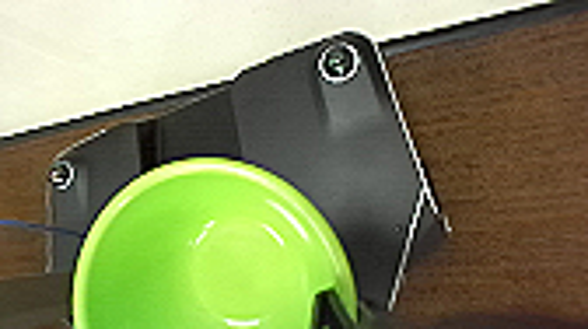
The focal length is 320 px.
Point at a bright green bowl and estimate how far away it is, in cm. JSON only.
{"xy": [211, 253], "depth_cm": 18.7}
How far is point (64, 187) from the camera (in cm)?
58.4
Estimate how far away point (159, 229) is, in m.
0.181
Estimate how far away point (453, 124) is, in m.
0.624
